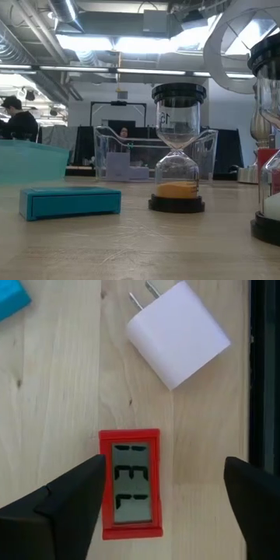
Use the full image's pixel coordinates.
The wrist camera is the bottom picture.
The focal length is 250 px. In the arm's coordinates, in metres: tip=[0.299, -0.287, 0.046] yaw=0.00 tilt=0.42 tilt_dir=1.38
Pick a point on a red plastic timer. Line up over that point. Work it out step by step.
Red plastic timer: pixel (131, 484)
Going straight down, the gripper lands at: (153, 459)
Offset right in the picture: about -0.012 m
Offset up in the picture: about -0.014 m
Picture right, in the arm's axes = (cos(yaw), sin(yaw)) = (cos(0.00), sin(0.00)) = (1.000, 0.000)
Picture up, in the arm's axes = (-sin(yaw), cos(yaw)) = (0.000, 1.000)
Move = offset right * picture right + offset up * picture up = -0.012 * (1.000, 0.000) + (-0.014) * (0.000, 1.000) = (-0.012, -0.014) m
Target = tip + move = (0.299, -0.287) + (-0.012, -0.014) = (0.287, -0.301) m
Length of the move = sqrt((-0.012)^2 + (-0.014)^2) = 0.018 m
Lined up to begin with (within 0.02 m)? 0.018 < 0.02, so yes
